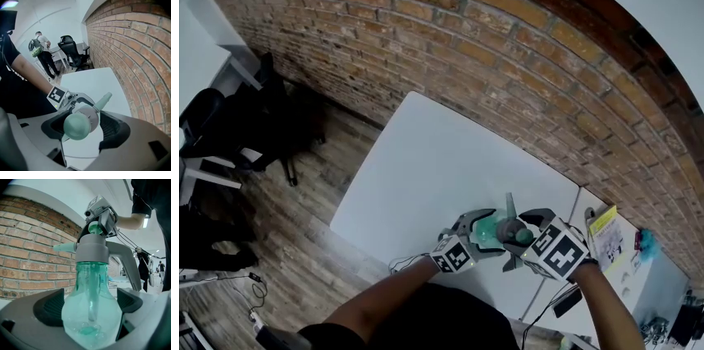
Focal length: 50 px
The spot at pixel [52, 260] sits 333mm from the camera.
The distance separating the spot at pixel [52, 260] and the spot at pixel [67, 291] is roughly 267mm.
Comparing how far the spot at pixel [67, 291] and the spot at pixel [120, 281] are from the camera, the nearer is the spot at pixel [67, 291].
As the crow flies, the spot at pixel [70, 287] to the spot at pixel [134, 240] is 3264mm.
